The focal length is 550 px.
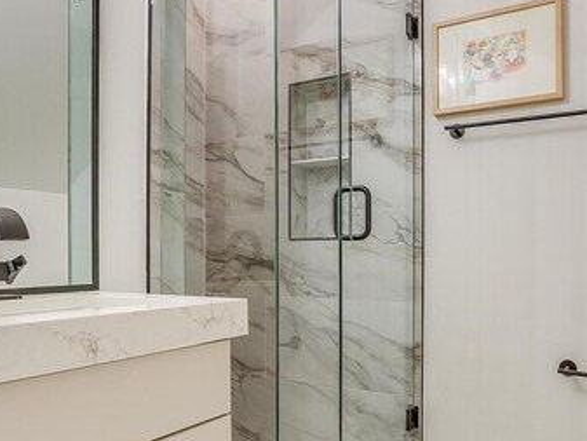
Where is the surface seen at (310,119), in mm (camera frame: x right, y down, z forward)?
(60, -349, 1965)

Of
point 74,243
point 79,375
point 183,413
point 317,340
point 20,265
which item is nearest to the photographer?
point 79,375

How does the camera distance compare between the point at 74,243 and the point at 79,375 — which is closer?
the point at 79,375

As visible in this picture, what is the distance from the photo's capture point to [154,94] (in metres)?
1.65

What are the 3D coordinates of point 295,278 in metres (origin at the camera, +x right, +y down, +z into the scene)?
(0.01, 0.19, 1.83)

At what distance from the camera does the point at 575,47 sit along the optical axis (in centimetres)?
204

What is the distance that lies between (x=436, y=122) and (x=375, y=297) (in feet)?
2.52

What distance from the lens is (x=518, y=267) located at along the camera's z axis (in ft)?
6.89

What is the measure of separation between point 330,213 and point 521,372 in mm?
961

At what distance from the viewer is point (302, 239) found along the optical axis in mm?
1866

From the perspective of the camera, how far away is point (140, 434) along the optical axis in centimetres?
92

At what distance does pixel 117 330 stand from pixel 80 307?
33cm

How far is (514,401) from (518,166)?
2.94ft

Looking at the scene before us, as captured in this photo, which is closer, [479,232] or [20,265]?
[20,265]

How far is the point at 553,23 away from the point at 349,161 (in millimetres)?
885

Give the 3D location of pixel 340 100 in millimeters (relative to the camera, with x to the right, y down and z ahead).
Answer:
(166, -421, 1999)

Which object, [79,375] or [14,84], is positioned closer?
[79,375]

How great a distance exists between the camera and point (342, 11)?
196 centimetres

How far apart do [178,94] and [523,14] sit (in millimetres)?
1315

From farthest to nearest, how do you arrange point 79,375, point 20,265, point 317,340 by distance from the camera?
point 317,340, point 20,265, point 79,375

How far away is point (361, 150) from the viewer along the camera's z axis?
6.84ft

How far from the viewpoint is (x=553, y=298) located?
203 cm

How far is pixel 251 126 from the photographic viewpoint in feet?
6.83
